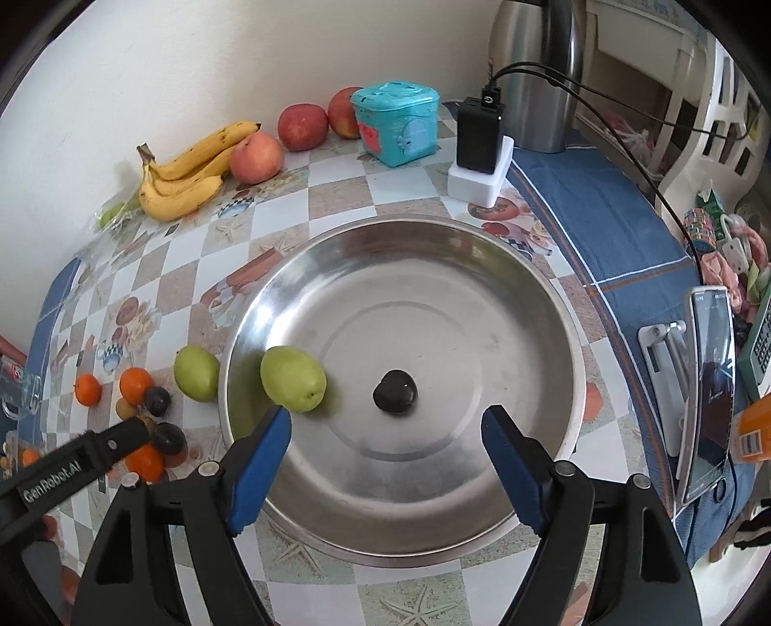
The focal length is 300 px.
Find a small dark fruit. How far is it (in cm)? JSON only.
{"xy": [394, 394], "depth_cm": 16.8}
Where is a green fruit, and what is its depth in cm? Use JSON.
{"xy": [293, 377], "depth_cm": 16.8}
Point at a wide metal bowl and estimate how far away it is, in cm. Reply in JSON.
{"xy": [432, 298], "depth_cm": 21.5}
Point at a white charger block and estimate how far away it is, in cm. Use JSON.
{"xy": [467, 185], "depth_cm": 24.4}
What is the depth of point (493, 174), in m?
0.234
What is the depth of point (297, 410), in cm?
16.7
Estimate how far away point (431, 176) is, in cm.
28.3
